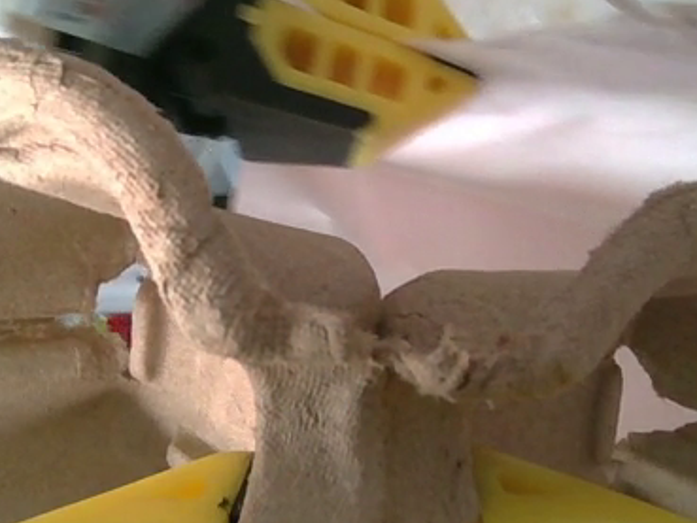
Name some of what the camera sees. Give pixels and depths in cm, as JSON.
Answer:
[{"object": "brown moulded-pulp cup carrier", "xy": [29, 216], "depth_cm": 11.6}]

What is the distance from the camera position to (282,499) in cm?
6.9

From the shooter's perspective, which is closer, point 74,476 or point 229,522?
point 229,522

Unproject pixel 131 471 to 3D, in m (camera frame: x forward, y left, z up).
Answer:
(0.138, 0.040, -0.038)

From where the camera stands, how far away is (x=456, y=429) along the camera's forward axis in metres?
0.073

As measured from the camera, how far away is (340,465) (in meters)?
0.067

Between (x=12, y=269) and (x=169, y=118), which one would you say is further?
(x=169, y=118)

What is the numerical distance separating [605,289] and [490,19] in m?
0.466

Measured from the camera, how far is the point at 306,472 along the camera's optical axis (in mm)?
68

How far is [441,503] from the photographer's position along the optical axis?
7.1cm

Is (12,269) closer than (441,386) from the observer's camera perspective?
No

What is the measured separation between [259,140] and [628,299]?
136mm

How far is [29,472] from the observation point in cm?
13.3

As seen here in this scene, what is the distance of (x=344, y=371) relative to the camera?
0.220 feet

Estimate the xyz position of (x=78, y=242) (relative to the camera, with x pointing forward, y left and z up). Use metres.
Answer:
(0.124, 0.045, 0.003)

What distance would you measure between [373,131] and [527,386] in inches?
4.84

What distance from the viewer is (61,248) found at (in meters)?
0.124
